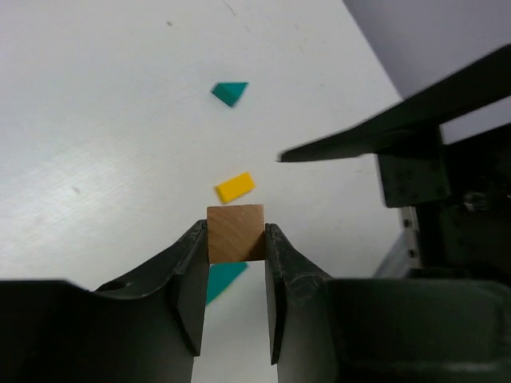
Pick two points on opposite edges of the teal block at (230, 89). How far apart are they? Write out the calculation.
Physical size ≈ 3.0 cm
Edge pixels: (221, 83), (240, 96)
Apparent size = √((240 - 221)² + (96 - 83)²) = 23 px
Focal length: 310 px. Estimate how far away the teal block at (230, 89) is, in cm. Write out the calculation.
Distance = focal length × physical size / apparent size = 310 × 3.0 / 23 = 40.4 cm
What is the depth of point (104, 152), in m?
0.342
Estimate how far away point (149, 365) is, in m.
0.043
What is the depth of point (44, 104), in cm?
32.1
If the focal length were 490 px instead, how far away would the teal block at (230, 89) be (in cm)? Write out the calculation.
Distance = focal length × physical size / apparent size = 490 × 3.0 / 23 = 63.9 cm
